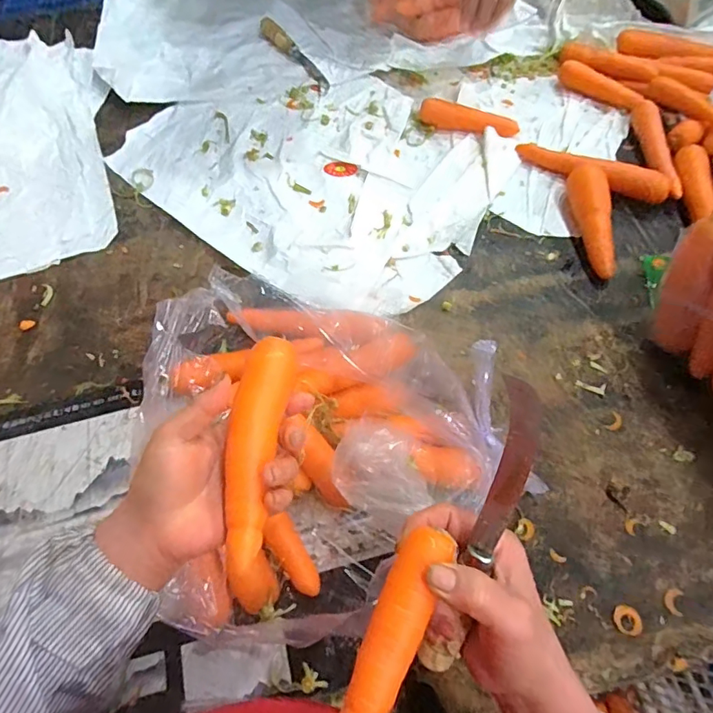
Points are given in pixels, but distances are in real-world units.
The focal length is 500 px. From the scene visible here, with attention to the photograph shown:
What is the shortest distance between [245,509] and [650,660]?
0.385 meters

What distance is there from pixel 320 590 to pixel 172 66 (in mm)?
840

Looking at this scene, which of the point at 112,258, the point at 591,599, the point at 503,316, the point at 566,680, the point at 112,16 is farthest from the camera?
the point at 112,16

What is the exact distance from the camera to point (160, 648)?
43.9 centimetres

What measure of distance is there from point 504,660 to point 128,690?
0.346 meters

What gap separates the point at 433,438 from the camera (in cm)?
49.5

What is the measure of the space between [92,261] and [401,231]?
1.362 ft

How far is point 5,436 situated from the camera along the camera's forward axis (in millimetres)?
551

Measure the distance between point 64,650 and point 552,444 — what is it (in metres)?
0.456

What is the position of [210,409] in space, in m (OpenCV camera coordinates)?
(-0.101, 0.036, 0.347)

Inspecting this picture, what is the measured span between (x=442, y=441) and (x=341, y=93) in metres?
0.585

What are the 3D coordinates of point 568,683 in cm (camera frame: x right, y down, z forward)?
(12.2, 18.8, 28.8)

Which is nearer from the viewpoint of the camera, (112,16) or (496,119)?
(496,119)

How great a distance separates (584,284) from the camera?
61.9 centimetres

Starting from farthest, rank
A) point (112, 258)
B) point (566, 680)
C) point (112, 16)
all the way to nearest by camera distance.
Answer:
1. point (112, 16)
2. point (112, 258)
3. point (566, 680)

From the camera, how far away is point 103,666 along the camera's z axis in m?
0.309

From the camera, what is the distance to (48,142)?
30.11 inches

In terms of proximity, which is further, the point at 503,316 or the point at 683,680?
the point at 683,680

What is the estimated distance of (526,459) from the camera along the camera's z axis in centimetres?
27.9

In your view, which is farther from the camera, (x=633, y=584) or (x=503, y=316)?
(x=503, y=316)

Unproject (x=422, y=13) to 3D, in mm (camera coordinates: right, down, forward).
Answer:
(107, -554, 809)

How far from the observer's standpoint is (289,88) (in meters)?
0.797

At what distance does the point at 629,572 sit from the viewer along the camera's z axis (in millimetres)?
471
